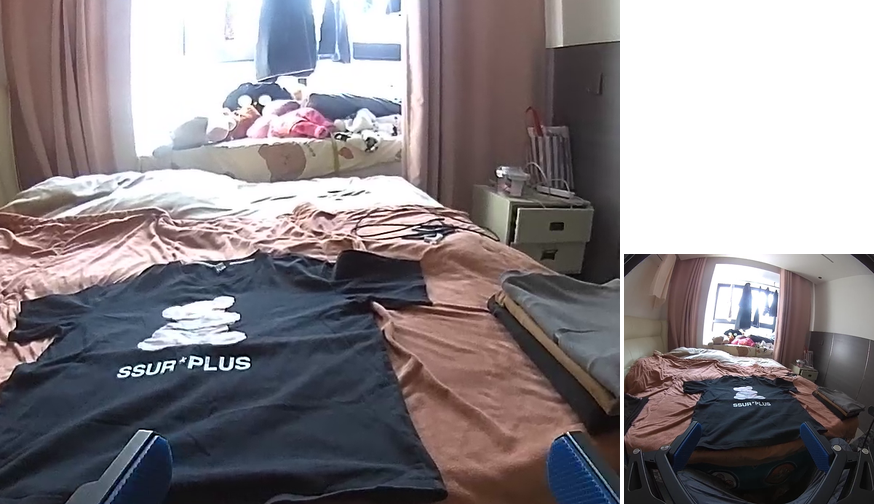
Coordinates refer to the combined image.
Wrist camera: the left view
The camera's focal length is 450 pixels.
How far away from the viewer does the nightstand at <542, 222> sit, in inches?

66.1 inches

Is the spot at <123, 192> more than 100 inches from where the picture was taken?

no

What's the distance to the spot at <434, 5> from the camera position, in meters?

1.772 meters

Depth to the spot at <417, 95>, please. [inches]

74.8 inches

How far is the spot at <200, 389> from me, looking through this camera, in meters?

0.558 meters

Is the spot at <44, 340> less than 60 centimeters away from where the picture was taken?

no

